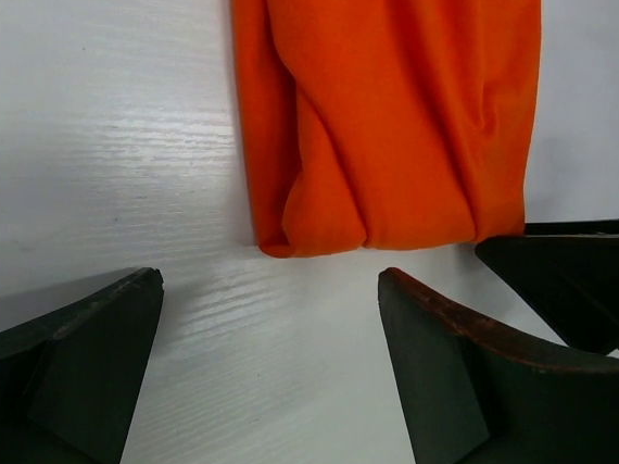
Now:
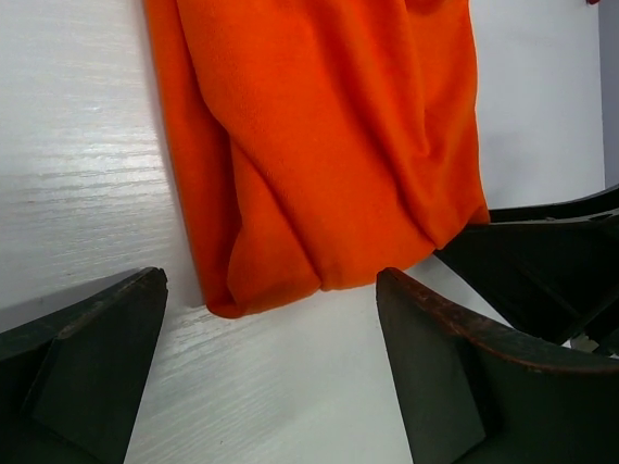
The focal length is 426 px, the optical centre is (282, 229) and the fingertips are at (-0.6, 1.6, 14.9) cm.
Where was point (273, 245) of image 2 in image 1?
[328, 192]
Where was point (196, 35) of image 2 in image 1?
out of view
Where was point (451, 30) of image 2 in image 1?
[519, 7]
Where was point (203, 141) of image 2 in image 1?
[271, 87]
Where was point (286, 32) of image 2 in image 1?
out of view
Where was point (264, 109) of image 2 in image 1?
[332, 61]
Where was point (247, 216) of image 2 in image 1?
[306, 161]
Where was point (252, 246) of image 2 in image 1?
[309, 190]
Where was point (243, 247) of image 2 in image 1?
[300, 191]
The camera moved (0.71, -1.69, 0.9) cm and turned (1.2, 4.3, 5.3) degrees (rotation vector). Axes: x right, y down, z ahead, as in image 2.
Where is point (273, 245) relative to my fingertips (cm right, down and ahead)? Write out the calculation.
Same point in image 1: (328, 192)
Lens distortion: small
Without the rotation = (328, 192) rotated by (-1.2, -4.3, -5.3) degrees = (293, 199)
Shift in y = 199 - 245 = -46 px
Pixels from centre = 199 - 229 = -30 px
Depth = (focal length * move down - pixels from centre * move ahead) / shift = (426 * (-1.69) - (-30) * 0.9) / (-46) = (-719.94 - (-27)) / (-46) = -692.94 / (-46) = 15.1 cm
Right of the camera = (x - centre x) * depth / focal length = (273 - 282) * 15.1 / 426 = -0.3 cm
Down from the camera = (y - centre y) * depth / focal length = (245 - 229) * 15.1 / 426 = 0.6 cm
Offset = (right, down, depth) - fingertips = (-0.3, 0.6, 15.1) - (-0.6, 1.6, 14.9) = (0.3, -1.0, 0.2) cm
Between the fingers? maybe
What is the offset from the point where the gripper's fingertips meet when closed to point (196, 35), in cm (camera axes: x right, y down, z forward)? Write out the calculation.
Same point in image 1: out of view, so can't triangulate
Depth by eye ~ 13.9 cm
Right of the camera = (x - centre x) * depth / focal length = (196 - 282) * 13.9 / 426 = -2.8 cm
Down from the camera = (y - centre y) * depth / focal length = (35 - 229) * 13.9 / 426 = -6.3 cm
Offset = (right, down, depth) - fingertips = (-2.8, -6.3, 13.9) - (-0.6, 1.6, 14.9) = (-2.2, -7.9, -1.0) cm
Between the fingers? no
